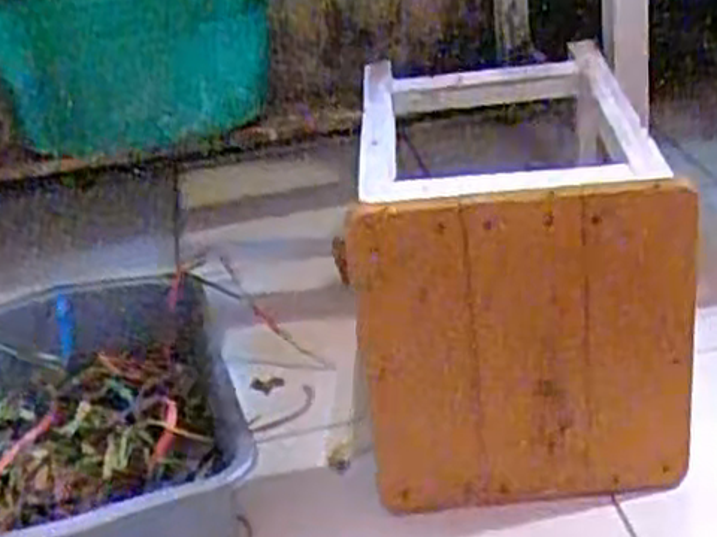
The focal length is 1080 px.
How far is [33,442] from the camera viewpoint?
1.07 metres

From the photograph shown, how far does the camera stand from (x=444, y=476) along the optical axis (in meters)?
1.02

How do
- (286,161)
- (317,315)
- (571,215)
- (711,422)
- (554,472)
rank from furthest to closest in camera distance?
(286,161) > (317,315) > (711,422) > (554,472) > (571,215)

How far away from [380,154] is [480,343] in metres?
0.21

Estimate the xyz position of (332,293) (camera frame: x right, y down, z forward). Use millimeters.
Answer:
(-31, 30, 1312)

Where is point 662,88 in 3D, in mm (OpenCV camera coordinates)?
(386, -228, 1353)

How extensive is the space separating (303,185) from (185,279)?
471mm

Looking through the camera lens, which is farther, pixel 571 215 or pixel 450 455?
pixel 450 455

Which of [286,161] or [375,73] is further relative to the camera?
[286,161]

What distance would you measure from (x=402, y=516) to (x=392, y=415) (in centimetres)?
9.4

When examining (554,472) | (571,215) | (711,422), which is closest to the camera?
(571,215)

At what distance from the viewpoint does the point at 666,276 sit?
0.89 m

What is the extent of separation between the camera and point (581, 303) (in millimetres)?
894

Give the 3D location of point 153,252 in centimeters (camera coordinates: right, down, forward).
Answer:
(-32.3, -2.5, 172.1)

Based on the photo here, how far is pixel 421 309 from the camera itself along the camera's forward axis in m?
0.95

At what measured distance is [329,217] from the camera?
5.095 feet

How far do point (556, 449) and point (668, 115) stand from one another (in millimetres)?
596

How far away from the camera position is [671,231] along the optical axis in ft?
2.83

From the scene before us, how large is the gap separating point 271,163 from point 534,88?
0.56 metres

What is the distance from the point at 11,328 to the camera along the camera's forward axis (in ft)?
3.93

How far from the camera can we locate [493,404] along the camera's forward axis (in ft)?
3.18

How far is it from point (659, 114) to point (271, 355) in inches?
23.81

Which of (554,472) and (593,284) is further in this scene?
(554,472)
